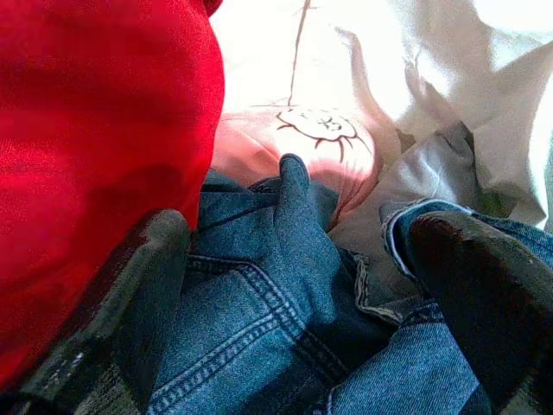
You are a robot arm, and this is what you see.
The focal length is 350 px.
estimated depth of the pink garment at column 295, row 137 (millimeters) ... 309
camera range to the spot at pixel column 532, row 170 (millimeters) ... 206
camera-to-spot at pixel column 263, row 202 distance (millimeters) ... 205
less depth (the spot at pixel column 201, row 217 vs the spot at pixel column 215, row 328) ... spot at pixel column 215, row 328
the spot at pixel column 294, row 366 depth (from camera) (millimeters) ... 160
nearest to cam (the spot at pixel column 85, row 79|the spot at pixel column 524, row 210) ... spot at pixel column 85, row 79
